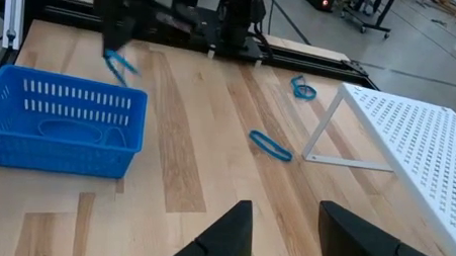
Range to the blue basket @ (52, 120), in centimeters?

39.7 cm

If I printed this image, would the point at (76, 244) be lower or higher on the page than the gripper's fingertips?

lower

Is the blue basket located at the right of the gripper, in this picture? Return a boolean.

false

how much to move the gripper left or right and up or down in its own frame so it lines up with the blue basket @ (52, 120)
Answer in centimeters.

left: 25.9 cm; down: 4.2 cm

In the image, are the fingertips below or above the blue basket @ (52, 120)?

below

